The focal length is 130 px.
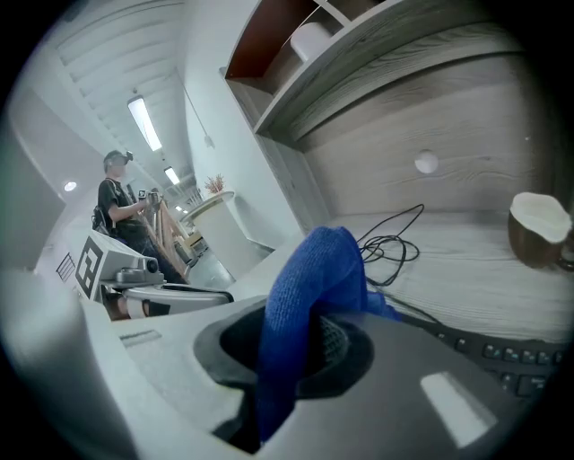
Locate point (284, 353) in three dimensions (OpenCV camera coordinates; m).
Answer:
(-0.001, 0.079, 0.067)

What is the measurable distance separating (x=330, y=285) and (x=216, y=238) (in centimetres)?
104.0

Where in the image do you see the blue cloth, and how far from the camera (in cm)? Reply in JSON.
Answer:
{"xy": [314, 269], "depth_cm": 8.5}

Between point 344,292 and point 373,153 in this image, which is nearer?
point 344,292

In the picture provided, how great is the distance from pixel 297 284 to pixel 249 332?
0.143 ft

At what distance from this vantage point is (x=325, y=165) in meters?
0.380

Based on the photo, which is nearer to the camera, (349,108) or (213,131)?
(349,108)

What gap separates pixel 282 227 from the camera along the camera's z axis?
101.0 centimetres

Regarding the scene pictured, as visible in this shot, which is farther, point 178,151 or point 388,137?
point 178,151

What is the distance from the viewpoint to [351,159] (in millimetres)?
313

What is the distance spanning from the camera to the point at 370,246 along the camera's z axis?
22.8 centimetres

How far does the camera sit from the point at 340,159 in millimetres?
335

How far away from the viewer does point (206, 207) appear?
87.4 cm

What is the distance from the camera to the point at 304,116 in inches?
12.09

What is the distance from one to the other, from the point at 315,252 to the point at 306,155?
402 millimetres

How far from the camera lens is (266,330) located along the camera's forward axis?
7.4 cm

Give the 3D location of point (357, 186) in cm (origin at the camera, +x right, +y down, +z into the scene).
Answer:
(19.7, -11.5, 34.2)

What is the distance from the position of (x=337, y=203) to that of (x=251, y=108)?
1.286 feet
